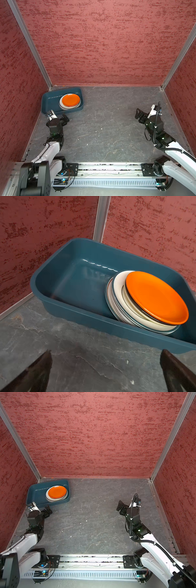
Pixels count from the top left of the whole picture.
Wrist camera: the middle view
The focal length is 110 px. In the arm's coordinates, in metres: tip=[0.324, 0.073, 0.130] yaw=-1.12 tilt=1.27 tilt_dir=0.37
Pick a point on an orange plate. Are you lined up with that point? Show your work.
Orange plate: pixel (155, 297)
Where the gripper would land, going straight down: (85, 382)
Gap right in the image ≈ 0.131 m
Gap up in the image ≈ 0.141 m
Image right, in the arm's axes = (cos(yaw), sin(yaw)) = (cos(-1.12), sin(-1.12)) = (0.436, -0.900)
Image up, in the arm's axes = (-sin(yaw), cos(yaw)) = (0.900, 0.436)
Move = gap right × image right + gap up × image up = 0.131 × (0.436, -0.900) + 0.141 × (0.900, 0.436) = (0.184, -0.056) m
New position = tip + move = (0.324, 0.073) + (0.184, -0.056) = (0.508, 0.017) m
Distance to move = √(0.184² + (-0.056)²) = 0.192 m
Lined up (within 0.02 m)? 0.192 ≥ 0.02, so no
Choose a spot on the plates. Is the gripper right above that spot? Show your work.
Plates: pixel (120, 291)
Where the gripper would land, going straight down: (85, 382)
Gap right in the image ≈ 0.053 m
Gap up in the image ≈ 0.154 m
Image right, in the arm's axes = (cos(yaw), sin(yaw)) = (cos(-1.12), sin(-1.12)) = (0.436, -0.900)
Image up, in the arm's axes = (-sin(yaw), cos(yaw)) = (0.900, 0.436)
Move = gap right × image right + gap up × image up = 0.053 × (0.436, -0.900) + 0.154 × (0.900, 0.436) = (0.162, 0.019) m
New position = tip + move = (0.324, 0.073) + (0.162, 0.019) = (0.486, 0.092) m
Distance to move = √(0.162² + 0.019²) = 0.163 m
Lined up (within 0.02 m)? 0.163 ≥ 0.02, so no
